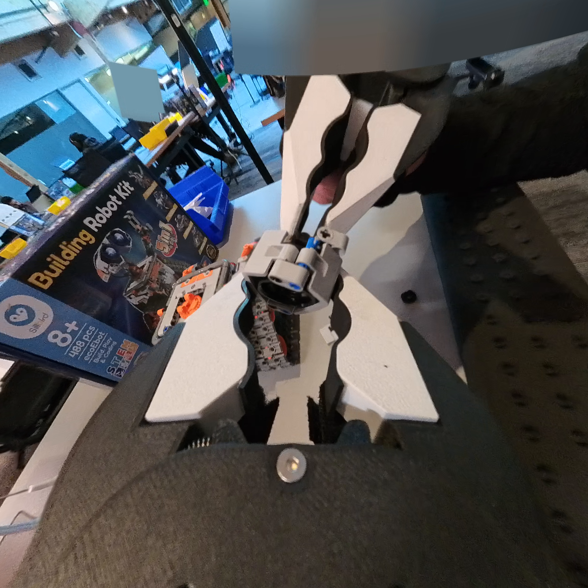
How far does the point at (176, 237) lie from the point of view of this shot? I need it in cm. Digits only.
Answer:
44.9
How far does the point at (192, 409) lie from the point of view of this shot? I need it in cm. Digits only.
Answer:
6.3
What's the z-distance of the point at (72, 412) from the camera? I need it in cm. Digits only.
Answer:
45.5
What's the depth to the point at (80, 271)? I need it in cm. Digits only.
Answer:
30.7
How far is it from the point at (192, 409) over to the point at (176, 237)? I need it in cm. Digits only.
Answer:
44.8
